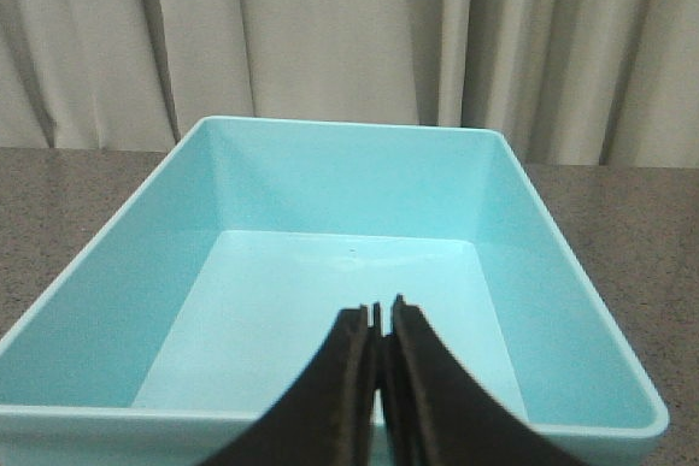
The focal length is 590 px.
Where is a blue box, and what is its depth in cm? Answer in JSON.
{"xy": [269, 225], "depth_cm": 50.6}
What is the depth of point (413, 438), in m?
0.08
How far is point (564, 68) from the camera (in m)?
0.69
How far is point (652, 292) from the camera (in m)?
0.46
